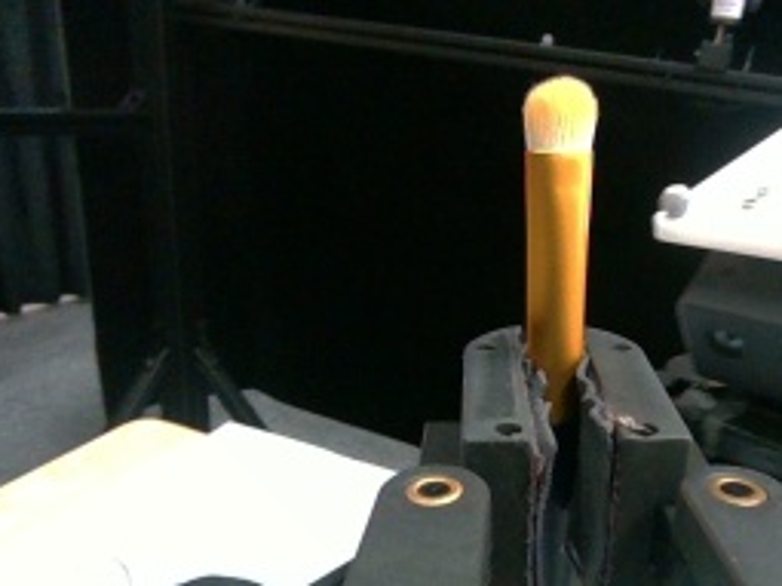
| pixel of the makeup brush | column 559, row 228 |
